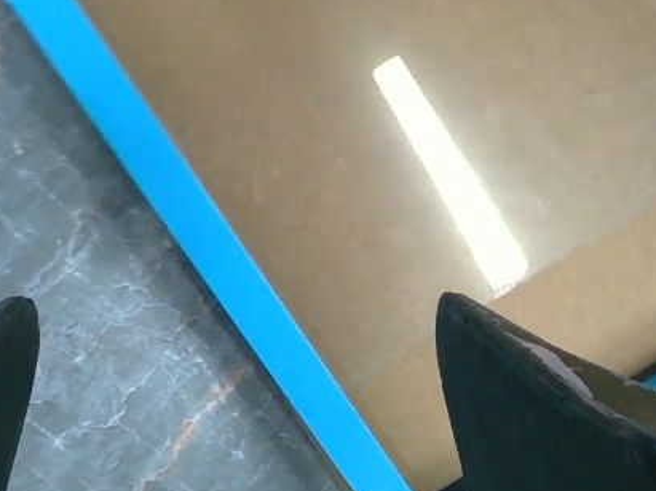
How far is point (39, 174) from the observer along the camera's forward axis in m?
0.27

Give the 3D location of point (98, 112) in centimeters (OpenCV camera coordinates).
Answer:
(-8.5, -4.9, 24.4)

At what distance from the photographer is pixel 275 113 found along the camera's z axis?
0.917 ft

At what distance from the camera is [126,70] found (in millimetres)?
263

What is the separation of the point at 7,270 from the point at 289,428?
140 millimetres

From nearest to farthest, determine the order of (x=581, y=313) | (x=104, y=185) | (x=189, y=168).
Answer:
(x=189, y=168)
(x=104, y=185)
(x=581, y=313)

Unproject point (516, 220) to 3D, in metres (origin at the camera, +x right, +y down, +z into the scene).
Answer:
(0.080, -0.011, 0.310)

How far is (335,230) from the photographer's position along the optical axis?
29.4 cm

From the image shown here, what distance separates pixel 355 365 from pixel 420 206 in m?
0.07

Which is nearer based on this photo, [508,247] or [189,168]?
[189,168]

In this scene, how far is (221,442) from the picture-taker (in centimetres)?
30.5

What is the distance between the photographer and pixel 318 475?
0.32m

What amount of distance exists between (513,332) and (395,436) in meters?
0.21

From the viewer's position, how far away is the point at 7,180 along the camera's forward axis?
0.27m

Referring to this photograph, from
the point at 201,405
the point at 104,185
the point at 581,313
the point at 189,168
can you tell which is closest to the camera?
the point at 189,168

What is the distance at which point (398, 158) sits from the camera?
29.3 centimetres

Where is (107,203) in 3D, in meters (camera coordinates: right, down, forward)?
(-0.091, -0.017, 0.276)

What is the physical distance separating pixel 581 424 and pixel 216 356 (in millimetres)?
224

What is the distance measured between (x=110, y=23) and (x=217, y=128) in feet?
0.19

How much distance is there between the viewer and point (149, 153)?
0.821ft

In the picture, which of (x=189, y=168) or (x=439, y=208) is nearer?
(x=189, y=168)

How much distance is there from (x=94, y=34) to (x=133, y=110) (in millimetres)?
31

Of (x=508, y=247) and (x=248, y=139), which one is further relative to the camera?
(x=508, y=247)
